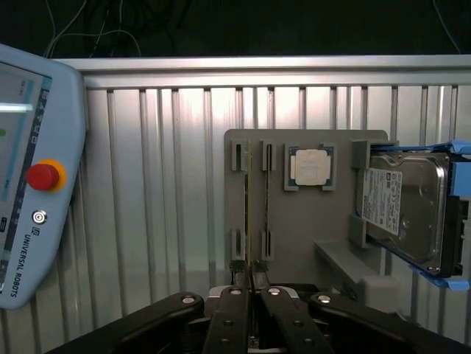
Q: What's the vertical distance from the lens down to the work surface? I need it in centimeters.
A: 37.0 cm.
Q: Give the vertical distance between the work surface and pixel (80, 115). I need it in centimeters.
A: 3.6 cm.
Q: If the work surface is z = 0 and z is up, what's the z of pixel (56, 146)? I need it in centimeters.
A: 4.0 cm.
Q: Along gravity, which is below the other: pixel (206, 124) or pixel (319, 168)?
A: Pixel (206, 124).
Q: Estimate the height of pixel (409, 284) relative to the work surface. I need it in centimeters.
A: 0.0 cm.
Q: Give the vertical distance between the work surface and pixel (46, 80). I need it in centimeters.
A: 3.6 cm.
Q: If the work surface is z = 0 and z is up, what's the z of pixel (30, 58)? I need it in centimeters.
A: 3.9 cm.
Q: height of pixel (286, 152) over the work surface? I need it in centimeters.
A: 1.8 cm.
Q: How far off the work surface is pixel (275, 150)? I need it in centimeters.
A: 2.7 cm.
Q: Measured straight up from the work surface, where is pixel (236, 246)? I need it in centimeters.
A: 2.3 cm.
